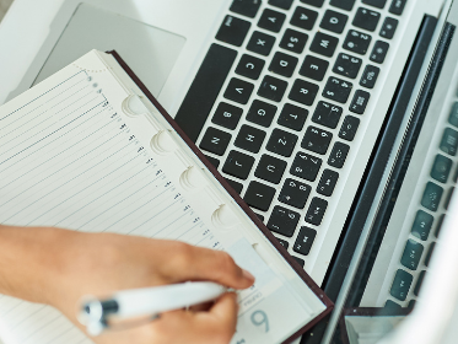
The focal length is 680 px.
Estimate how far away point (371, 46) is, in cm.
43.5
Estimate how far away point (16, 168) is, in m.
0.386
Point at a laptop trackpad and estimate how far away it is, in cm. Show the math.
Position in the image: (119, 38)
Edge pixels: (59, 37), (178, 52)
Apparent span = sqrt((178 - 59)^2 + (52 - 37)^2) = 120 px
Actual span ≈ 8.0 cm
Distance = focal length * actual span / apparent span = 680 * 8.0 / 120 = 45.3 cm
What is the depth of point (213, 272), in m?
0.319
